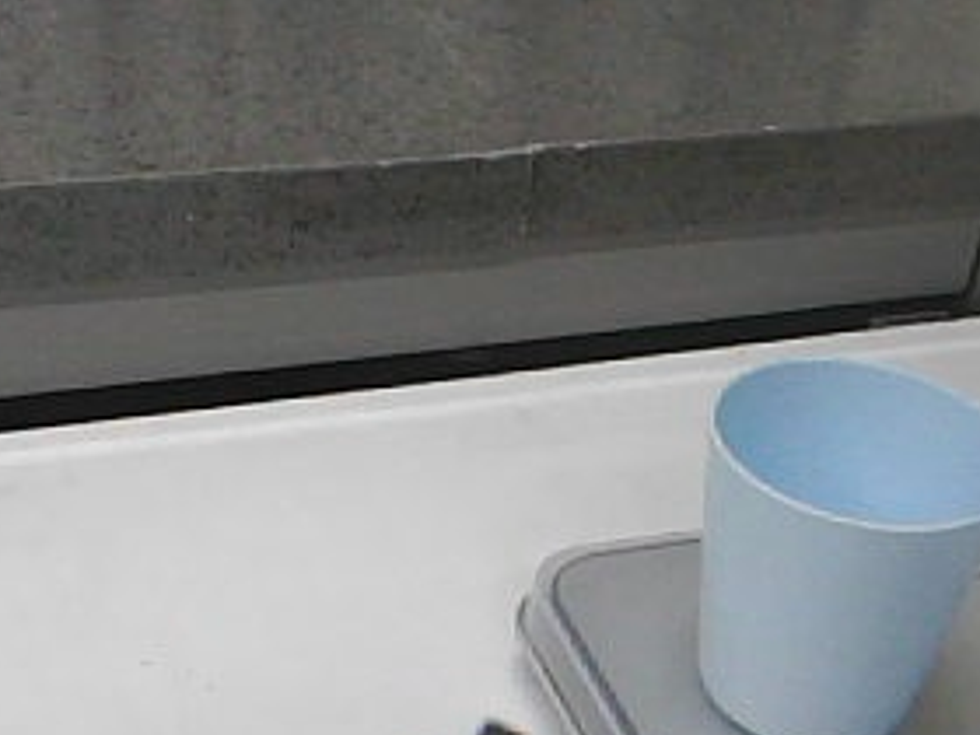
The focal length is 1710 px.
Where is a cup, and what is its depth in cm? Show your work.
Pixel: (855, 477)
Edge pixels: (738, 722), (900, 373)
Size in the image = sqrt((900 - 738)^2 + (722 - 373)^2) = 385 px
Real size ≈ 10.0 cm
Distance = focal length * real size / size in the image = 1710 * 10.0 / 385 = 44.4 cm
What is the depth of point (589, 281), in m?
0.67
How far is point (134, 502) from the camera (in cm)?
57.7
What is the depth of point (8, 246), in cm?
55.7
